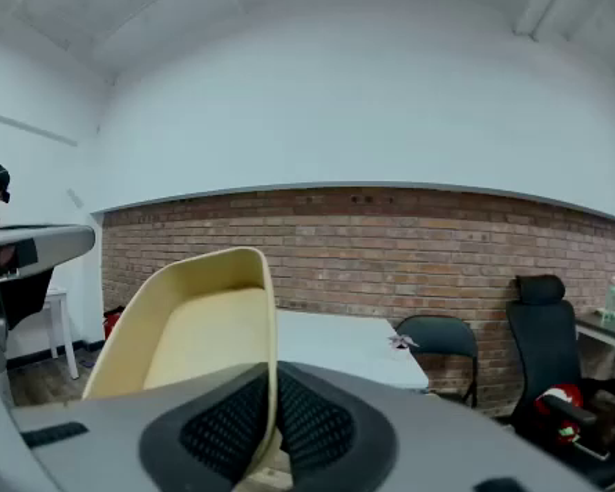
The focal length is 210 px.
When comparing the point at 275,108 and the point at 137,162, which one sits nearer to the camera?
the point at 275,108

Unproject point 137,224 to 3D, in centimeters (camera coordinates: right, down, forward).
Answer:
(-138.7, -20.0, 137.9)

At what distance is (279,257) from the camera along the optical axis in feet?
3.771

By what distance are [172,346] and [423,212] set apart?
1174 mm

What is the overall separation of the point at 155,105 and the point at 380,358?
6.904 feet

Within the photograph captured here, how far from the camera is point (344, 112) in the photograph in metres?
0.966

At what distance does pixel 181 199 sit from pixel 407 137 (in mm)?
1423

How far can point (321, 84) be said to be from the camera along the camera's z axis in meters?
0.985

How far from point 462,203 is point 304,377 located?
126.1 cm

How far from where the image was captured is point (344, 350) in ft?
2.243

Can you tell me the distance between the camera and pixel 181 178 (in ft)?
3.683

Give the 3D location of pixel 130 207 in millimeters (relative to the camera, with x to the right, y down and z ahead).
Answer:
(-1507, -359, 1408)

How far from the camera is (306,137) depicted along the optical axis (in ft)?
3.270

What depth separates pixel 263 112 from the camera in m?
1.035

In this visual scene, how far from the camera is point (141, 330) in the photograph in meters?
0.125

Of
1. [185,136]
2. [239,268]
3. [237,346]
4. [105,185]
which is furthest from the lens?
[105,185]

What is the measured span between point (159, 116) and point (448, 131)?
182.3 centimetres

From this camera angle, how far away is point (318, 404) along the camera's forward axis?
0.070 m

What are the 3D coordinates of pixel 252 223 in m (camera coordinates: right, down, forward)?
(-0.322, -0.137, 1.192)

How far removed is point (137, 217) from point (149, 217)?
0.174m

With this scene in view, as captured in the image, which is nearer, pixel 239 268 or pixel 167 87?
pixel 239 268

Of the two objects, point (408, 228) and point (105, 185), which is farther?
point (105, 185)

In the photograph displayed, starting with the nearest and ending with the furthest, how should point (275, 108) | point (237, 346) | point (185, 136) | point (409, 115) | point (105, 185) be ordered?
point (237, 346)
point (409, 115)
point (275, 108)
point (185, 136)
point (105, 185)
